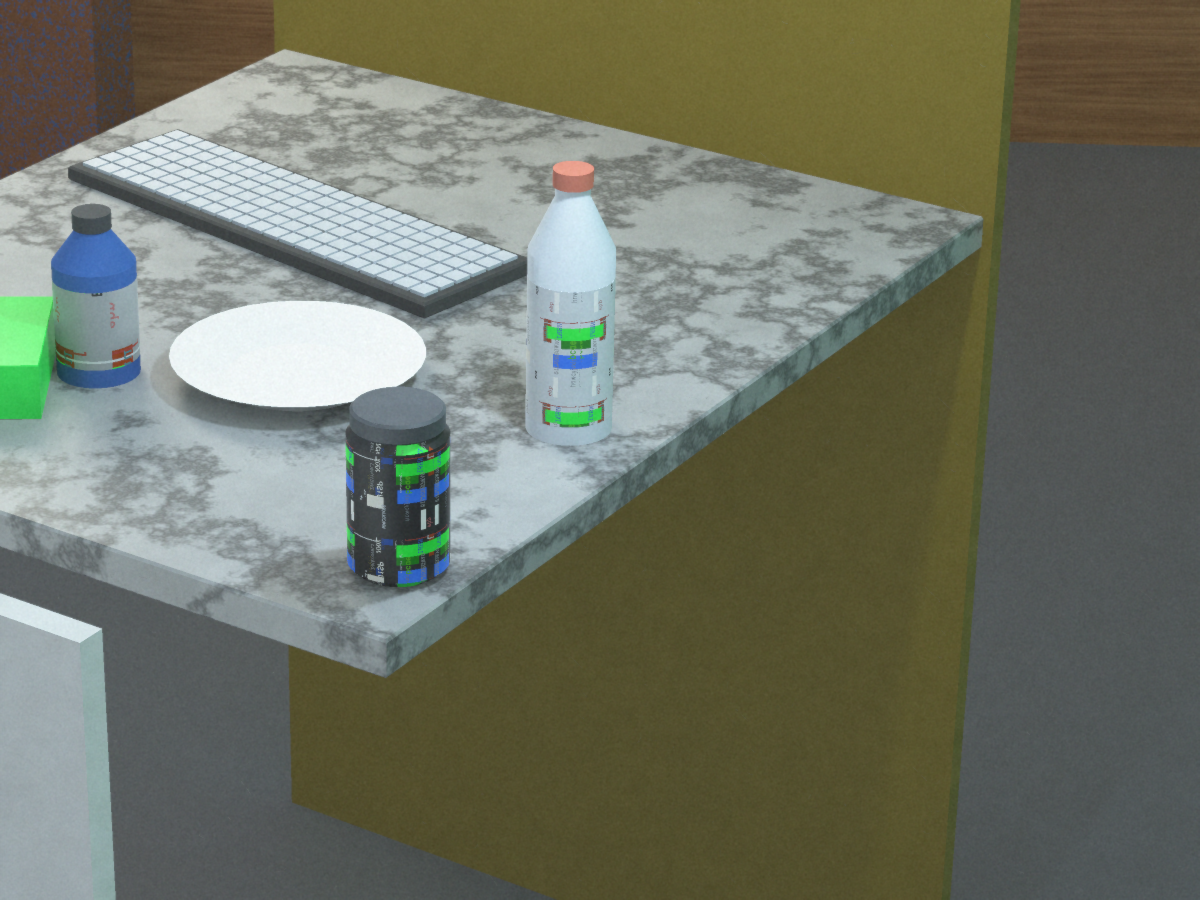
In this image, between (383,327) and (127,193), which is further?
(127,193)

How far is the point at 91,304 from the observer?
101.68 inches

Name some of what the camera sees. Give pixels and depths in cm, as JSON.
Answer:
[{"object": "plate", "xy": [297, 354], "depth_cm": 266.8}, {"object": "bottle", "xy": [95, 303], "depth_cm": 258.2}]

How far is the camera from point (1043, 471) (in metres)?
4.464

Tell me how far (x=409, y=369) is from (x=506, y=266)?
0.227 meters

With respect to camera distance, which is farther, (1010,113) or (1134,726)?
(1134,726)

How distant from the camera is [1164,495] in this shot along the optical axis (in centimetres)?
440.9

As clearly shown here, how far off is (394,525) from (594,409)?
27.4 centimetres

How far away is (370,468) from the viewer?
229.6 cm

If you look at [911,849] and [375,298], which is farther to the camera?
[911,849]

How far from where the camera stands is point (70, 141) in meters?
4.846

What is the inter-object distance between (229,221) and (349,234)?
0.107 meters

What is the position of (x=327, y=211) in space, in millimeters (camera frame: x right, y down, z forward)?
(-232, -203, 2899)

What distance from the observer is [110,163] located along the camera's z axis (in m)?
2.988

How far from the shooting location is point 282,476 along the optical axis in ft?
8.155

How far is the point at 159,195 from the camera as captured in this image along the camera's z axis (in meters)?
2.932

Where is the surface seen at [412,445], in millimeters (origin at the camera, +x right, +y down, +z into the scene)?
(-126, -3, 2291)

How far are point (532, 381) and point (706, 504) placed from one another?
2.405ft
